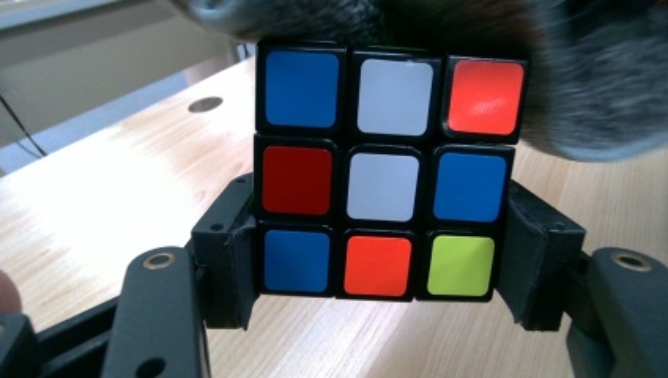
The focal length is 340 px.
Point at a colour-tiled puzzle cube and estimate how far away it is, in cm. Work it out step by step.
Location: (388, 122)
Edges: (256, 166), (507, 179)
Apparent size = √((507 - 256)² + (179 - 166)²) = 251 px
True size ≈ 5.9 cm
Depth = focal length × true size / apparent size = 340 × 5.9 / 251 = 8.0 cm
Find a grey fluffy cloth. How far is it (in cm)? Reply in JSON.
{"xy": [593, 43], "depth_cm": 8.7}
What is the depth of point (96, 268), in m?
0.258
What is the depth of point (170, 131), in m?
0.426
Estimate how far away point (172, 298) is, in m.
0.060
